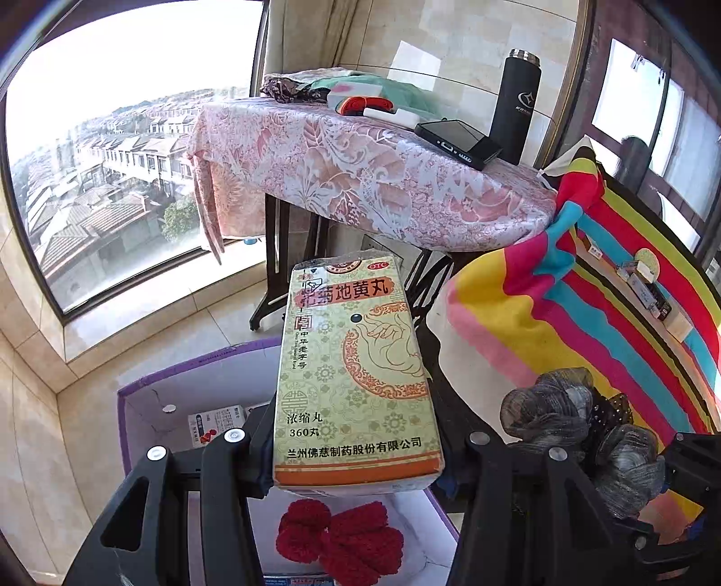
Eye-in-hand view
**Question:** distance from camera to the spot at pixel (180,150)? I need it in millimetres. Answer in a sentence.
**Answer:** Seen from the camera, the spot at pixel (180,150) lies at a depth of 739 mm.

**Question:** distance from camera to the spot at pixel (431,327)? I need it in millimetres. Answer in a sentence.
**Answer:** Seen from the camera, the spot at pixel (431,327) lies at a depth of 278 mm.

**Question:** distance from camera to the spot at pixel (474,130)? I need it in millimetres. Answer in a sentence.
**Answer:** Seen from the camera, the spot at pixel (474,130) lies at a depth of 303 mm.

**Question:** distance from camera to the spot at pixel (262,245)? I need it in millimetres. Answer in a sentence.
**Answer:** Seen from the camera, the spot at pixel (262,245) lies at a depth of 1099 mm.

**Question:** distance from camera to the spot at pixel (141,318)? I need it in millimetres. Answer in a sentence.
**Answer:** Seen from the camera, the spot at pixel (141,318) lies at a depth of 733 mm.

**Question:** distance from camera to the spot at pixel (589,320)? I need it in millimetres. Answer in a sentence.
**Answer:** Seen from the camera, the spot at pixel (589,320) lies at a depth of 198 mm.

